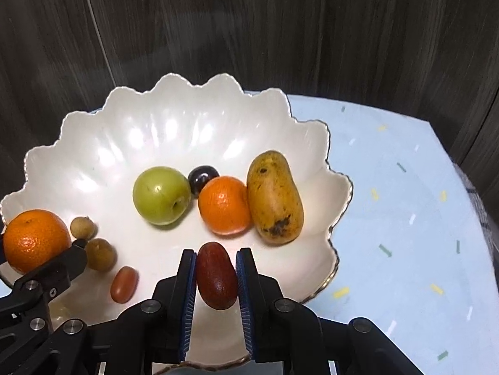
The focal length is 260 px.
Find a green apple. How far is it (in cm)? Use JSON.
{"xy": [161, 195], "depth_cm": 19.5}
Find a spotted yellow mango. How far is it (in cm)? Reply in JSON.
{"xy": [275, 204], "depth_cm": 17.0}
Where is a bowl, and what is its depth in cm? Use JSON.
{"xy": [111, 150], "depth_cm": 27.0}
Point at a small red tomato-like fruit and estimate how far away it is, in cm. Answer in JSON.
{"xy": [124, 283], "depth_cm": 17.8}
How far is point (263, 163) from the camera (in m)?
0.184
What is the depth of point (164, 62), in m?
0.412
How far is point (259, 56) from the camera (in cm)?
46.6
